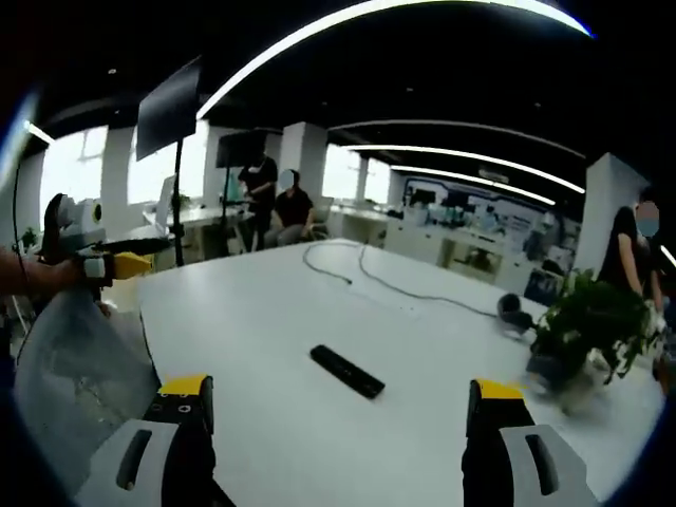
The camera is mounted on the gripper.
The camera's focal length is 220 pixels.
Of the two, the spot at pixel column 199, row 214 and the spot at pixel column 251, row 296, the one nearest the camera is the spot at pixel column 251, row 296.
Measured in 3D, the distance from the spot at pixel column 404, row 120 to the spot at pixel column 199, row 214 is 332 cm.
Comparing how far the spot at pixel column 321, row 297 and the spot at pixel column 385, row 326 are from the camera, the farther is the spot at pixel column 321, row 297.
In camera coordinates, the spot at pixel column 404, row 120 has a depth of 296 cm.
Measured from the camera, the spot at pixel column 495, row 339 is 48 cm away.
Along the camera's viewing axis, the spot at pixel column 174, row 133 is 47 cm out.
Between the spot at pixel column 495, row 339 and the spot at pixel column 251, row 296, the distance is 68 cm.
